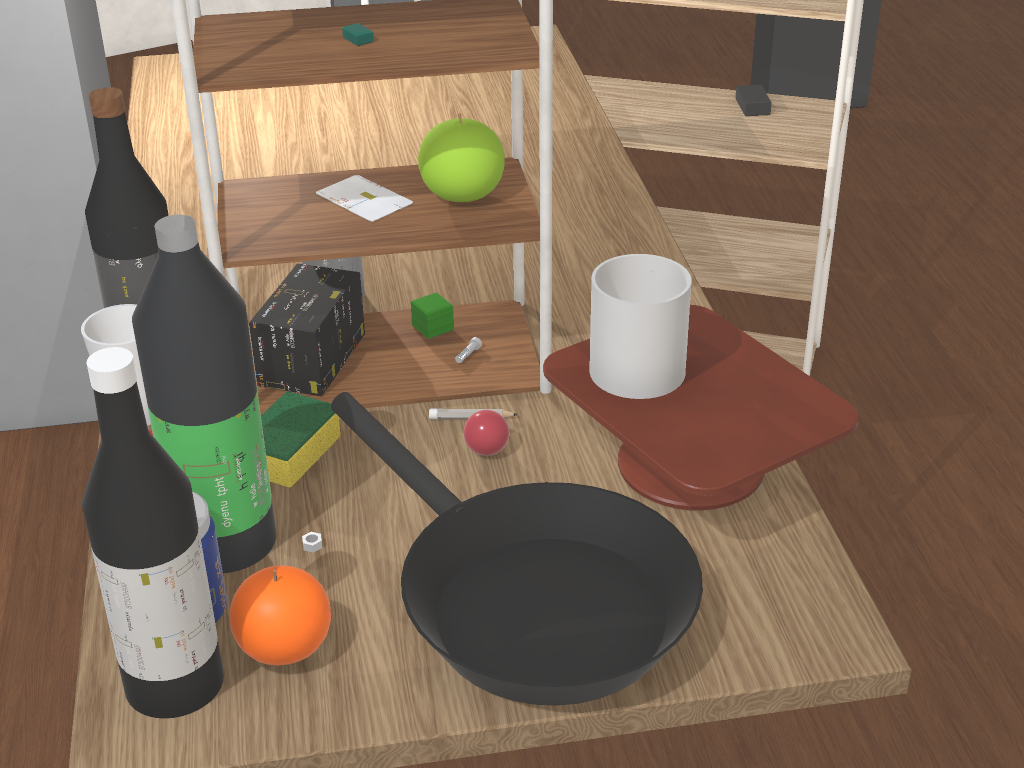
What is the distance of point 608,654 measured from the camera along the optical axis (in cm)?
115.9

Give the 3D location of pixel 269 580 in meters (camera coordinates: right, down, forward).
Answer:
(-0.186, 0.151, 1.133)

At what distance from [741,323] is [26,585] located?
4.873 feet

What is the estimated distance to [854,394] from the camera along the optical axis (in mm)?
2825

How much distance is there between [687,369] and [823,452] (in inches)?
55.29

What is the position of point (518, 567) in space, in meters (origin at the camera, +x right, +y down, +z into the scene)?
(0.005, 0.155, 1.244)

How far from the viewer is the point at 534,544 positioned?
126.8cm

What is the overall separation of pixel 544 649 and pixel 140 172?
58.9cm

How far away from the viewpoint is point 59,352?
268.2 cm

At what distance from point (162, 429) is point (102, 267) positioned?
294 millimetres

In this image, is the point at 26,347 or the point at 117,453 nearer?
the point at 117,453

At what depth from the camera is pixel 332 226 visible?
1.385m

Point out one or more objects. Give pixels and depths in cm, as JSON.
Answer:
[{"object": "card", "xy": [364, 198], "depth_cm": 142.9}, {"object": "box", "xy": [307, 329], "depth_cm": 141.2}]

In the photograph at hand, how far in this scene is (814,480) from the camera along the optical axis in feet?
8.561

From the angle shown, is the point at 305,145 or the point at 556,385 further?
the point at 305,145

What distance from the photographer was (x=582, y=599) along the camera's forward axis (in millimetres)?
1211

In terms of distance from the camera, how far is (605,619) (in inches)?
46.90

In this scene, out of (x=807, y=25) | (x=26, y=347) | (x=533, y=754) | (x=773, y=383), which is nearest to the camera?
(x=773, y=383)
